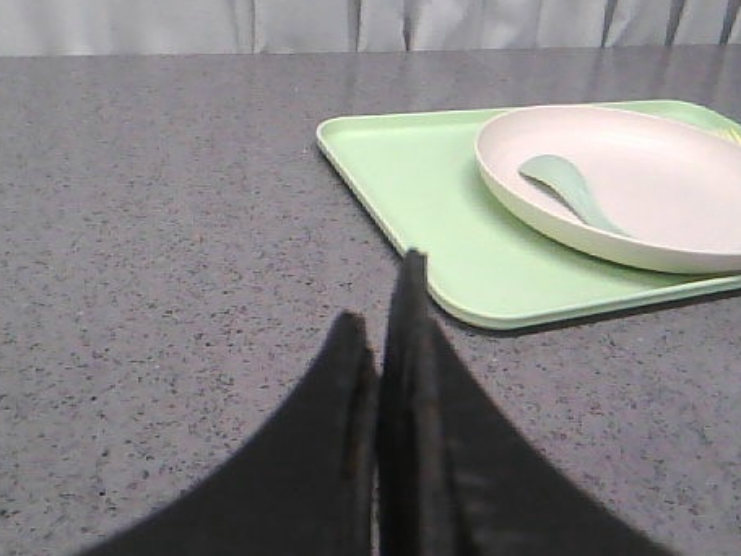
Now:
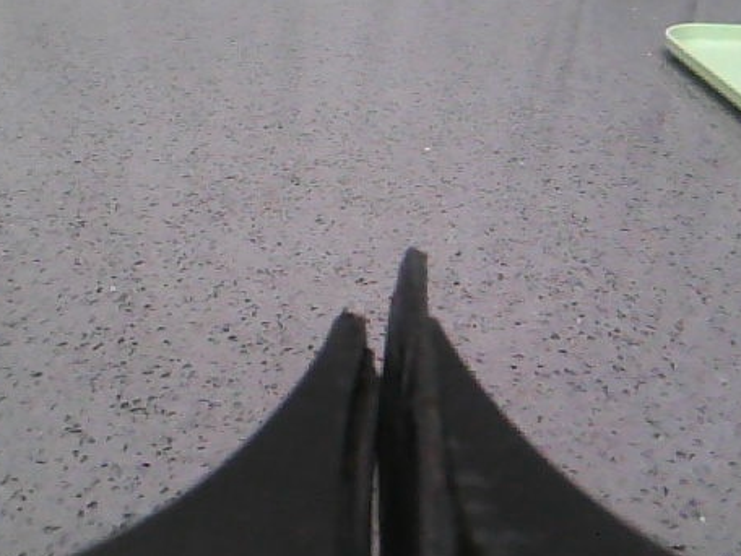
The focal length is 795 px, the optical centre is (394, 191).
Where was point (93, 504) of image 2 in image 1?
out of view
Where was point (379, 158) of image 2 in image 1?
[28, 334]
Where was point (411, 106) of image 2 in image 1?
[66, 251]
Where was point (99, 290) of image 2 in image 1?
out of view
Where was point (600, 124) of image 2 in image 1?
[253, 251]
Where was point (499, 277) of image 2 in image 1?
[144, 474]
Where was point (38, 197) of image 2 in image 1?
out of view
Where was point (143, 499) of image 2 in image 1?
out of view
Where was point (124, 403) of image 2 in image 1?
out of view
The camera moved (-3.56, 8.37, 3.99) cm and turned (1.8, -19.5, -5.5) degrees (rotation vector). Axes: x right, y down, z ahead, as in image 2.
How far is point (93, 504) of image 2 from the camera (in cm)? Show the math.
In image 1: out of view, so can't triangulate
Depth by eye ≈ 18.6 cm
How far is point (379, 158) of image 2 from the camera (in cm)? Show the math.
In image 1: (28, 334)
Lens distortion: small
Without the rotation = (28, 334) rotated by (-1.8, 19.5, 5.5) degrees = (308, 326)
Parallax in y = 326 - 158 = 168 px
Pixels from centre = 326 - 191 = 135 px
Depth = (focal length · move down - pixels from centre · move ahead) / parallax = (795 · 8.37 - 135 · 3.99) / 168 = (6654.15 - 538.65) / 168 = 6115.5 / 168 = 36.4 cm
